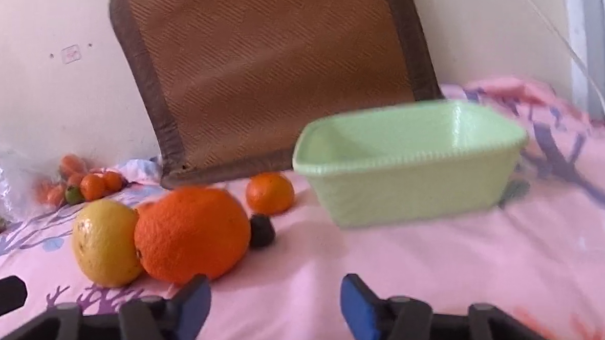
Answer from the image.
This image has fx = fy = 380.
Prompt: Between the large orange at pixel <198, 229> and the image centre, which has the larger pixel x-coordinate, the centre or the object?
Response: the centre

Prompt: If the picture were rotated 270 degrees clockwise, would the yellow fruit at pixel <104, 248> appear below or above the small orange at pixel <269, 193>?
Response: below

Prompt: Wedging a spacer between the small orange at pixel <269, 193> and the yellow fruit at pixel <104, 248>, should it be placed just left or right of the yellow fruit at pixel <104, 248> in the image?
Response: right

Prompt: Where would the light green basket at pixel <423, 160> land, bottom or top, once the image is given a quarter-turn clockwise?
Response: bottom

